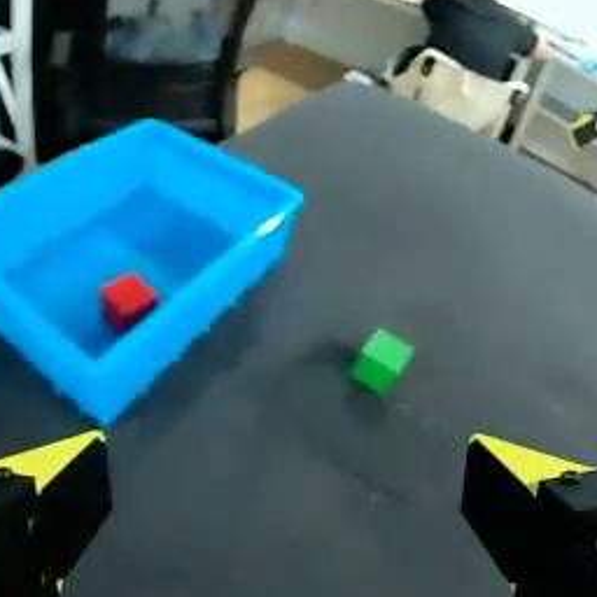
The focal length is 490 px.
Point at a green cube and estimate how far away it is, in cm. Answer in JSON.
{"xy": [383, 364], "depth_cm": 33.1}
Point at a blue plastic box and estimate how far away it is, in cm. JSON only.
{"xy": [22, 311], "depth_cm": 24.5}
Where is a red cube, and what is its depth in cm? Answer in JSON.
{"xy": [129, 299], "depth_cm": 32.1}
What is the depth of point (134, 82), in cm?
113.7
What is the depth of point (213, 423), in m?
0.30
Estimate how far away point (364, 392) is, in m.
0.34
